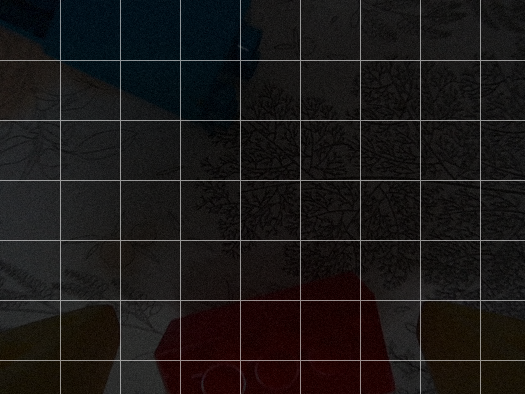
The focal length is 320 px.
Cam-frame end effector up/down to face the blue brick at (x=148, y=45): up
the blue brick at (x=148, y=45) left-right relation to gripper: left
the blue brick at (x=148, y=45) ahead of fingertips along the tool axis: 1 cm
